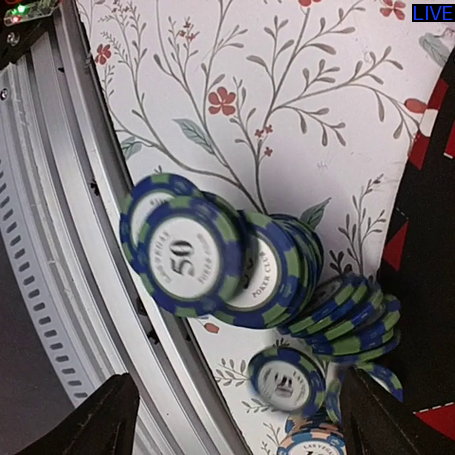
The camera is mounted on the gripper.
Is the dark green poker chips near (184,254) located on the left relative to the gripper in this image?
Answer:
yep
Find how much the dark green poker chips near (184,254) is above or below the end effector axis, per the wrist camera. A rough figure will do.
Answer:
up 4cm
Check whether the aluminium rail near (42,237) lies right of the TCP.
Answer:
nope
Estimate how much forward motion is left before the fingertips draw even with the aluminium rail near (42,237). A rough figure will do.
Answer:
approximately 12cm
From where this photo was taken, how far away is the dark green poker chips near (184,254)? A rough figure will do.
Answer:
approximately 10cm
